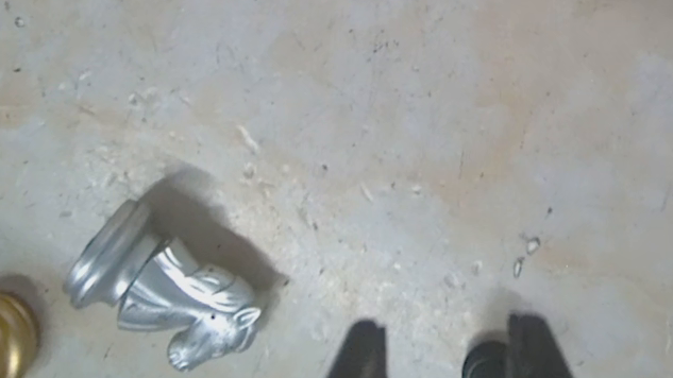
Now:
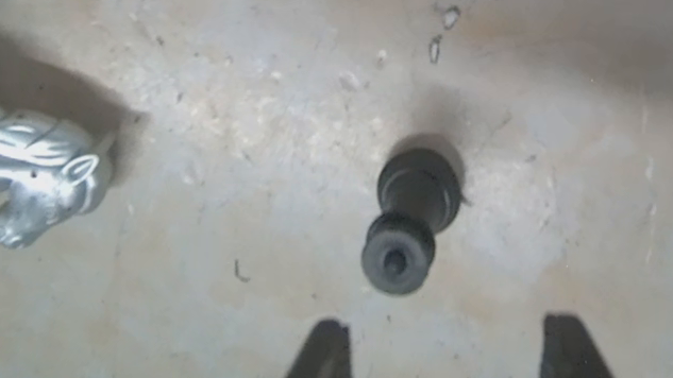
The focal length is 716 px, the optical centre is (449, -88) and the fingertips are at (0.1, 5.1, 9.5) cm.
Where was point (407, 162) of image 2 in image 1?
[488, 352]
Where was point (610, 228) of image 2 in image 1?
out of view
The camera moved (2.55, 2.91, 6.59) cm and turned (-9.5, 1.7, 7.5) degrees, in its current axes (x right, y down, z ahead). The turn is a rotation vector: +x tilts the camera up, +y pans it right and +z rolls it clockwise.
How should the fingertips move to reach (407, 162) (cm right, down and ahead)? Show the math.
Same point in image 1: (488, 352)
Lens distortion: small
Without the rotation = (488, 352) rotated by (9.5, -1.7, -7.5) degrees = (510, 195)
Parallax in x = 510 - 407 = 103 px
Pixels from centre = 510 - 449 = 61 px
Depth = (focal length × move right - pixels from centre × move ahead) / parallax = (716 × 2.55 - 61 × 6.59) / 103 = (1825.8 - 401.99) / 103 = 1423.81 / 103 = 13.8 cm
Right of the camera ≈ -0.8 cm
Down from the camera ≈ 4.5 cm
Offset = (right, down, depth) - fingertips = (-0.8, 4.5, 13.8) - (0.1, 5.1, 9.5) = (-0.9, -0.6, 4.3) cm
Between the fingers? no
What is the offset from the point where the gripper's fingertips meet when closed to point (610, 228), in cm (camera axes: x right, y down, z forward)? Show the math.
Same point in image 1: out of view, so can't triangulate
Depth by eye ≈ 14.5 cm
Right of the camera ≈ 3.3 cm
Down from the camera ≈ 6.0 cm
Offset = (right, down, depth) - fingertips = (3.3, 6.0, 14.5) - (0.1, 5.1, 9.5) = (3.2, 0.9, 5.0) cm
Between the fingers? no
